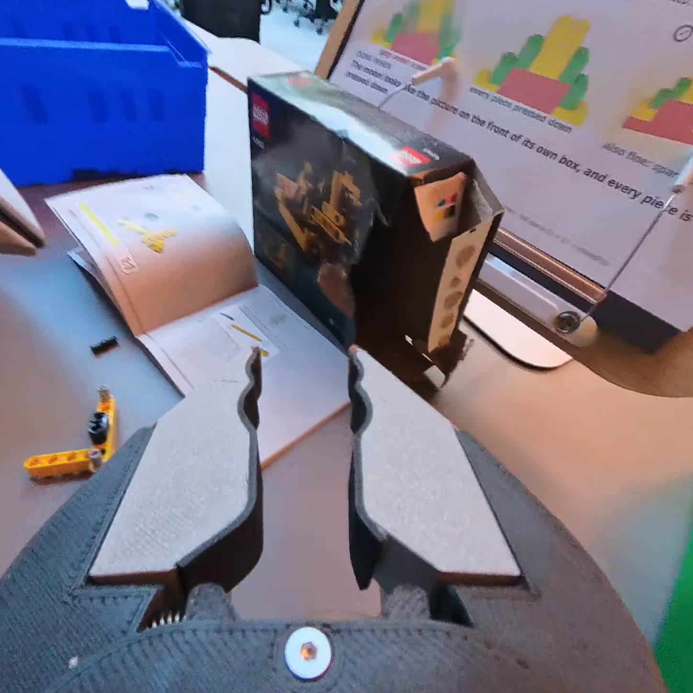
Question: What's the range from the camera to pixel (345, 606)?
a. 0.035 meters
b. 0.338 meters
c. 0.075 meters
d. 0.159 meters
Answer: d

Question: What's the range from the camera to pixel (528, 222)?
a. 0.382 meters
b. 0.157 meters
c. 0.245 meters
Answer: c

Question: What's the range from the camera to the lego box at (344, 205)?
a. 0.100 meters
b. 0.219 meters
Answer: b

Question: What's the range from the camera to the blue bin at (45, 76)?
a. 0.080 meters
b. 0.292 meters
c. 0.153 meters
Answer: b

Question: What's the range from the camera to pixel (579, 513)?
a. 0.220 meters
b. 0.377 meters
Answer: a

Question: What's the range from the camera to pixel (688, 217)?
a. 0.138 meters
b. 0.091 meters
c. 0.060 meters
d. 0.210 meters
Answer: d

